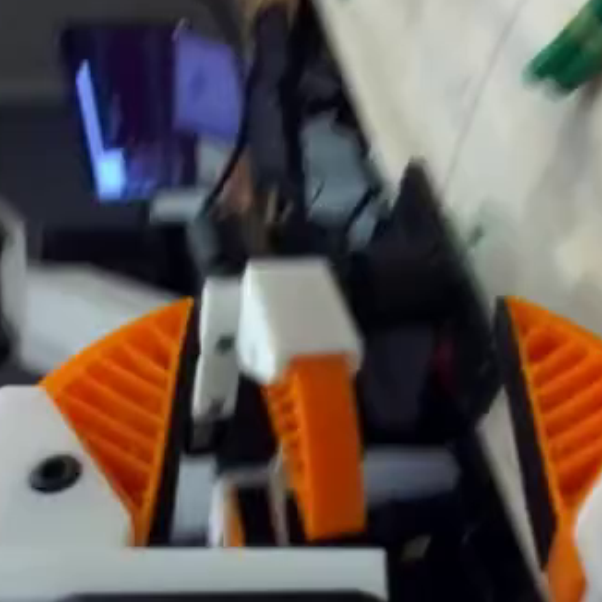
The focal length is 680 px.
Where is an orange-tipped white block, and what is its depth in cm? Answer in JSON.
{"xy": [288, 322], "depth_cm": 23.7}
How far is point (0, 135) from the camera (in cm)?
331.5
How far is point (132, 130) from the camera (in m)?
2.169
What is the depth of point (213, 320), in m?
0.279
